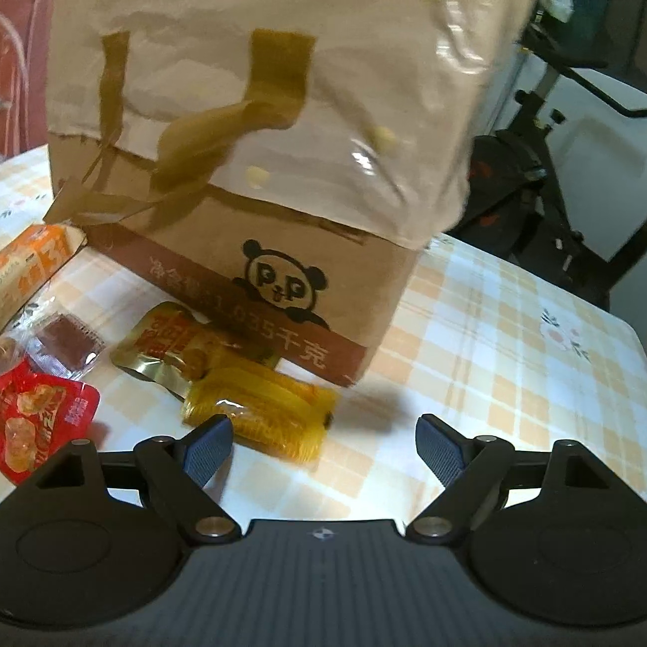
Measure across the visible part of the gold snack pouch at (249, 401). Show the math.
True size: about 6.9 cm
Edges: (194, 383), (326, 428)
Apparent size = sqrt((326 - 194)^2 + (428 - 383)^2) = 139 px
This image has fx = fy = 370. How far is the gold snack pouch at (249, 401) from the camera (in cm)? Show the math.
Distance = focal length * true size / apparent size = 370 * 6.9 / 139 = 18.4 cm
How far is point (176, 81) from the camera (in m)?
0.14
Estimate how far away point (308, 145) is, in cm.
12.9
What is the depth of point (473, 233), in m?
1.26
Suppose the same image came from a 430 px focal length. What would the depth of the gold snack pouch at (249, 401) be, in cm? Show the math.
Distance = focal length * true size / apparent size = 430 * 6.9 / 139 = 21.3 cm
